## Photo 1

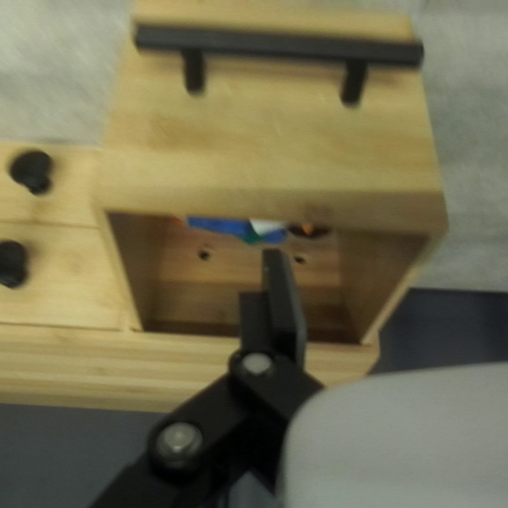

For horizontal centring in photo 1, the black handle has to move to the right.
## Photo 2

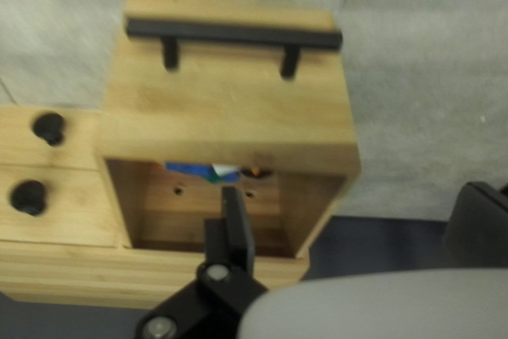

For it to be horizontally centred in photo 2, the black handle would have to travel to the right.
